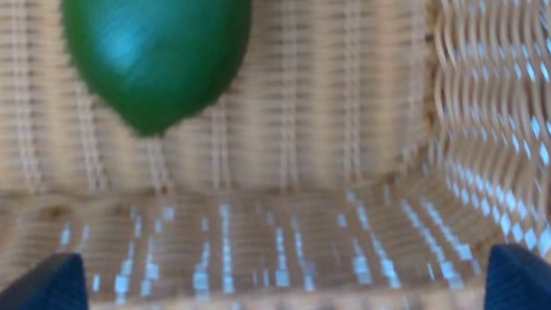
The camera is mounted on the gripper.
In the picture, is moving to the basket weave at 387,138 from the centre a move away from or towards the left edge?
away from
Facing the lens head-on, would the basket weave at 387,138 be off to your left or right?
left
